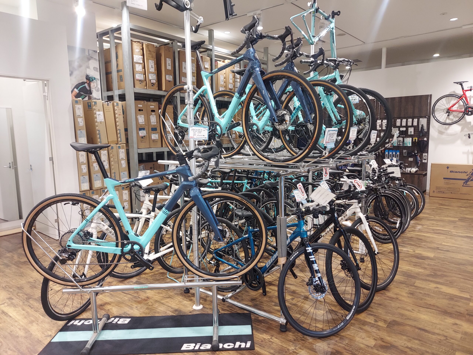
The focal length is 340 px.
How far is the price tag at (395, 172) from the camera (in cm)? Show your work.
Endpoints: (387, 171), (400, 171)
Physical size ≈ 18.4 cm
Apparent size = 400 − 387 = 13 px
Distance = focal length × physical size ÷ apparent size = 340 × 18.4 ÷ 13 = 481.2 cm
